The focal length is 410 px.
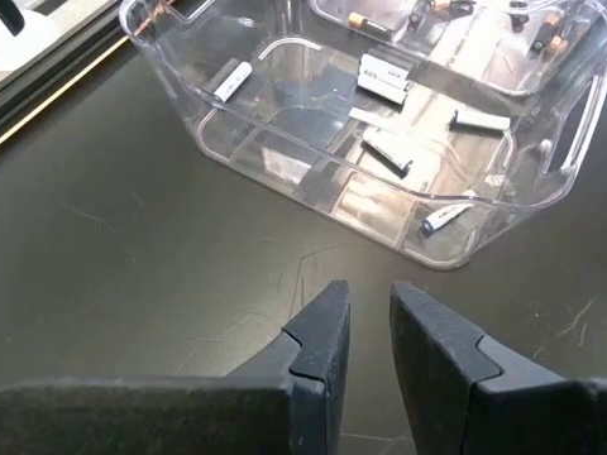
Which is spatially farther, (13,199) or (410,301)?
(13,199)

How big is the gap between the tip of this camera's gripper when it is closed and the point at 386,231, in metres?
0.175

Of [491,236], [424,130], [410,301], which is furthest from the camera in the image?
[424,130]

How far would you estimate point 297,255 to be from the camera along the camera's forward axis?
0.274 m

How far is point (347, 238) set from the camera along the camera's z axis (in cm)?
27.8

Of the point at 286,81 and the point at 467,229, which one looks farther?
the point at 286,81

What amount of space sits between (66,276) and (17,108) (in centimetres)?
14.5

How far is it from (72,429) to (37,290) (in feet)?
0.910

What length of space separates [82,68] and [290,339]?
1.177 ft

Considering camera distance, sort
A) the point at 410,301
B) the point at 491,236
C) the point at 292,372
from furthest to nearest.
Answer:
the point at 491,236
the point at 410,301
the point at 292,372

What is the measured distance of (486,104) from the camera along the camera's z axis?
0.324 metres

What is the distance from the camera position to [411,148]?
307 mm

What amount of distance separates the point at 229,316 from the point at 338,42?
0.252 m

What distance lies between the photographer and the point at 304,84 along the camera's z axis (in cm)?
33.7

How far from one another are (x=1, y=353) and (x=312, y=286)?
190 millimetres

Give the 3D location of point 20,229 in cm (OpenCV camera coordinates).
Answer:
(-19.1, 0.1, 28.9)

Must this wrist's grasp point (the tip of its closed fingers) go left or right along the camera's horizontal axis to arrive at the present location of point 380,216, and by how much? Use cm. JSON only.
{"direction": "right", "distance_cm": 3.6}

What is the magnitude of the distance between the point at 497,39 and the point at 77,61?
36.2 centimetres

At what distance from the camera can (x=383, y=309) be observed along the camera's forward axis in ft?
0.838

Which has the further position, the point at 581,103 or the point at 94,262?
the point at 94,262

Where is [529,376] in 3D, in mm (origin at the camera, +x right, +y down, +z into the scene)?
(33, 22, 58)

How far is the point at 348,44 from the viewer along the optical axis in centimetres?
35.6

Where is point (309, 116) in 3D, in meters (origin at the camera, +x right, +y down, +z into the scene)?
(0.005, -0.087, 0.323)

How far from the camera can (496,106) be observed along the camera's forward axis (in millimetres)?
323

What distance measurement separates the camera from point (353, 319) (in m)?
0.253

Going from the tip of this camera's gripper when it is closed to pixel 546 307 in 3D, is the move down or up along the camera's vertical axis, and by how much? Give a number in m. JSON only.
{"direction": "down", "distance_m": 0.032}

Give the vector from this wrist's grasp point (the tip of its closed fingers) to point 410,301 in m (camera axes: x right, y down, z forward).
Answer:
(0.006, -0.004, -0.020)
